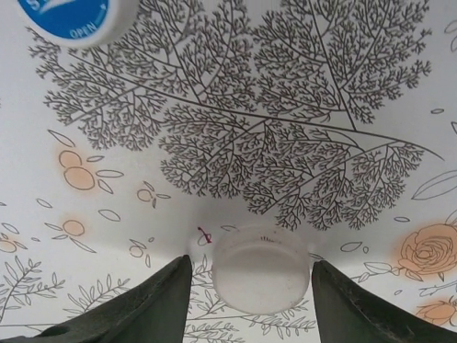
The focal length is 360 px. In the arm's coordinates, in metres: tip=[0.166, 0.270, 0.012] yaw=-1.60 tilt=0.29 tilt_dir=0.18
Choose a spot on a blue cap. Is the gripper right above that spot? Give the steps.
Blue cap: at (69, 15)
Spot straight below the gripper: (250, 265)
Gap right in the image ≈ -0.045 m
Gap up in the image ≈ 0.092 m
Image right, in the arm's axes = (cos(yaw), sin(yaw)) = (cos(-1.60), sin(-1.60)) = (-0.029, -1.000)
Image up, in the arm's axes = (-sin(yaw), cos(yaw)) = (1.000, -0.029)
Move = gap right · image right + gap up · image up = -0.045 · (-0.029, -1.000) + 0.092 · (1.000, -0.029) = (0.093, 0.042) m
New position = tip + move = (0.166, 0.270) + (0.093, 0.042) = (0.259, 0.312) m
Distance to move = √(0.093² + 0.042²) = 0.102 m
Lined up (within 0.02 m)? 0.102 ≥ 0.02, so no
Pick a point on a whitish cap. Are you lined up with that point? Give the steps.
Whitish cap: at (259, 268)
Spot straight below the gripper: (250, 265)
Gap right in the image ≈ 0.005 m
Gap up in the image ≈ 0.007 m
Image right, in the arm's axes = (cos(yaw), sin(yaw)) = (cos(-1.60), sin(-1.60)) = (-0.029, -1.000)
Image up, in the arm's axes = (-sin(yaw), cos(yaw)) = (1.000, -0.029)
Move = gap right · image right + gap up · image up = 0.005 · (-0.029, -1.000) + 0.007 · (1.000, -0.029) = (0.007, -0.005) m
New position = tip + move = (0.166, 0.270) + (0.007, -0.005) = (0.173, 0.265) m
Distance to move = √(0.007² + (-0.005)²) = 0.009 m
Lined up (within 0.02 m)? 0.009 < 0.02, so yes
